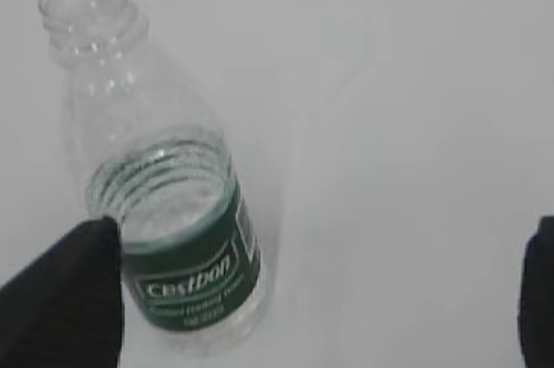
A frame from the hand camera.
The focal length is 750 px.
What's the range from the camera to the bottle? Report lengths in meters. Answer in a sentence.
The distance between the lens and the bottle is 0.255 m.
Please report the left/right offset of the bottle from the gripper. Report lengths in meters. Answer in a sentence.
The lateral shift required before the jaws line up with the bottle is 0.055 m to the left.
